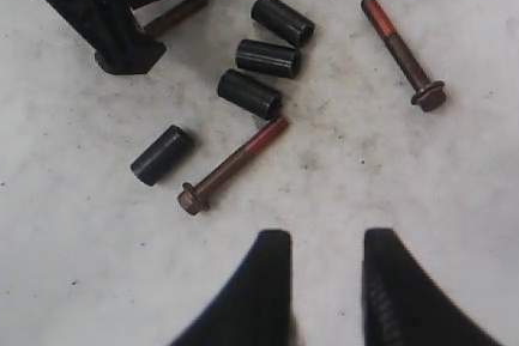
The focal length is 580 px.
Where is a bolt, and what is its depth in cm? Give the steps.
Location: (430, 96)
Endpoints: (372, 24), (438, 106)
Span in pixels = √((438 - 372)² + (106 - 24)²) = 105 px
True span ≈ 6.1 cm
Distance from the camera = focal length × true span / span in pixels = 580 × 6.1 / 105 = 33.7 cm
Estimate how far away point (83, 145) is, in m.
0.361
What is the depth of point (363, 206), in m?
0.324
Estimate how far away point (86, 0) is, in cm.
26.7
